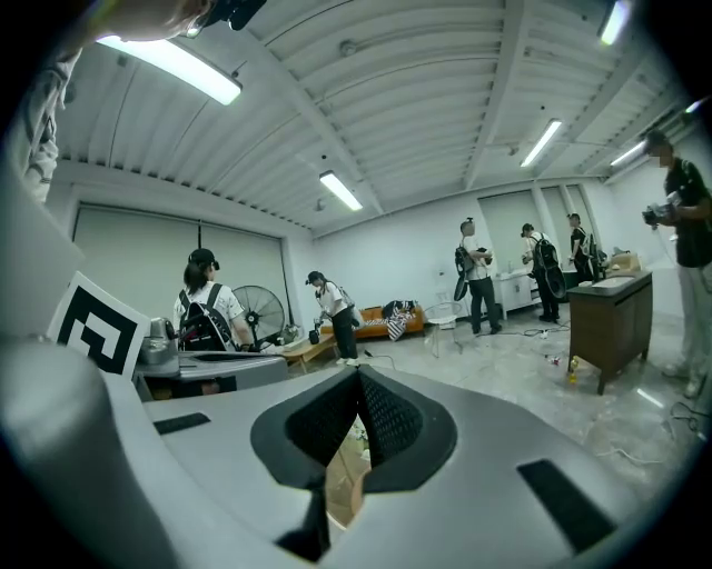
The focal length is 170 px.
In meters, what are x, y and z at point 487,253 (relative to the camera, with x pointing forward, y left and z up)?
(2.016, -1.835, 0.419)

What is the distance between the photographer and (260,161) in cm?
159.6

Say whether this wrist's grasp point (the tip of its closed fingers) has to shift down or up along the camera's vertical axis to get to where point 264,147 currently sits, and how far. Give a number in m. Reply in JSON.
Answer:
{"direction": "up", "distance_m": 1.552}

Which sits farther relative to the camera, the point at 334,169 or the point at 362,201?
the point at 362,201

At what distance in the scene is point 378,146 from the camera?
70.11 inches

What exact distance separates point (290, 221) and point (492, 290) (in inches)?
152.97

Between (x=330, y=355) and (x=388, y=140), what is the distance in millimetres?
3385

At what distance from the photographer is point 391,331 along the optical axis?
9.798 feet

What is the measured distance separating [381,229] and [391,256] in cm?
65.1

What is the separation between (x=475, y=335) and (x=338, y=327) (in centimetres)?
215.8

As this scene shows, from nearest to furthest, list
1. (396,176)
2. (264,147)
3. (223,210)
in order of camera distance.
1. (264,147)
2. (223,210)
3. (396,176)

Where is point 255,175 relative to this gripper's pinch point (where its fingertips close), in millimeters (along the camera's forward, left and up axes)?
(1672, 1328, 1473)

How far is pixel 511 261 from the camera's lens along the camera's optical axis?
2726 mm

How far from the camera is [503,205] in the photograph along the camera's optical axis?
9.147 ft

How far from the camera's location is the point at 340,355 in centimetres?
254.1

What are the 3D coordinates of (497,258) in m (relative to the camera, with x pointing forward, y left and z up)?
(2.892, -2.909, 0.524)

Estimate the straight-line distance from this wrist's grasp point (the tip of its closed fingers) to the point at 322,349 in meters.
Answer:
2.466

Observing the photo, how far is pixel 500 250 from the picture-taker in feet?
9.417

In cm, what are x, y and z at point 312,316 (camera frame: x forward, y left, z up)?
(355.1, 98.9, -70.9)

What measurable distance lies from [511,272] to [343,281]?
3.638m

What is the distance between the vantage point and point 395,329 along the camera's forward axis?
295.3 centimetres

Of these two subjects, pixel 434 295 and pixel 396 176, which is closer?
pixel 396 176

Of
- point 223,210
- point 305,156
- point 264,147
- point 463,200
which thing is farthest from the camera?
point 463,200

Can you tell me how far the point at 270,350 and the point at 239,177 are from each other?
8.489 ft

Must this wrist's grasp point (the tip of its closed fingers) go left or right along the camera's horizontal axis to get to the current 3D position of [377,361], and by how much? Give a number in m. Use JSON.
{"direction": "right", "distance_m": 0.299}

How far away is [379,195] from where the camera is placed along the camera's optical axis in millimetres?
3036
